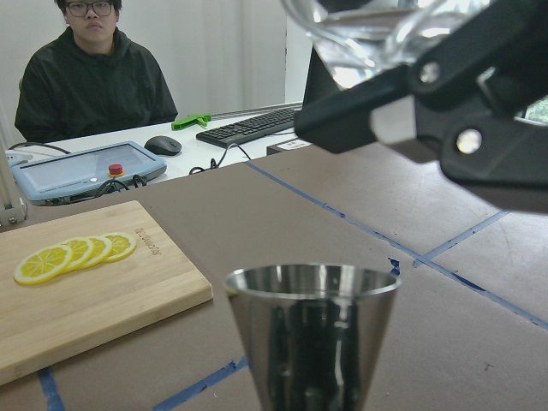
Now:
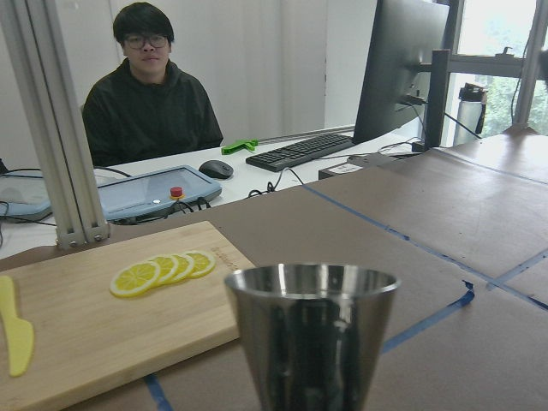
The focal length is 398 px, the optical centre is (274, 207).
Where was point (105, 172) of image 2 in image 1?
[43, 149]
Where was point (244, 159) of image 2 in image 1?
[194, 135]
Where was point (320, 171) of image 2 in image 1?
[268, 147]
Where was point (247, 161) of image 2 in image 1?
[198, 137]
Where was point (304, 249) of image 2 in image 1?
[235, 229]
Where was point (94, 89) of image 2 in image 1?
[34, 59]
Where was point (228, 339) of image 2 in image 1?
[137, 326]
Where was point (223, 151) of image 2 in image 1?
[174, 127]
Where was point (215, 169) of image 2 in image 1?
[162, 145]
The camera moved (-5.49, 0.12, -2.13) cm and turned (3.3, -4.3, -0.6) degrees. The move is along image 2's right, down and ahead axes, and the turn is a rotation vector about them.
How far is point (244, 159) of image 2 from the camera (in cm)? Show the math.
Match in image 1: (194, 135)
Lens distortion: small
Corrected for the turn = (194, 135) rotated by (-3.3, 4.3, 0.6) degrees = (226, 159)
Shift in x = 226 - 244 = -18 px
Pixels from centre = 226 - 274 = -48 px
Depth = (focal length * move right - pixels from centre * move ahead) / shift = (398 * (-5.49) - (-48) * (-2.13)) / (-18) = (-2185.02 - 102.24) / (-18) = -2287.26 / (-18) = 127.1 cm
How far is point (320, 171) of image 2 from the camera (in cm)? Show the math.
Match in image 1: (268, 147)
Lens distortion: small
Corrected for the turn = (268, 147) rotated by (-3.3, 4.3, 0.6) degrees = (298, 170)
Shift in x = 298 - 320 = -22 px
Pixels from centre = 298 - 274 = 24 px
Depth = (focal length * move right - pixels from centre * move ahead) / shift = (398 * (-5.49) - 24 * (-2.13)) / (-22) = (-2185.02 - (-51.12)) / (-22) = -2133.9 / (-22) = 97.0 cm
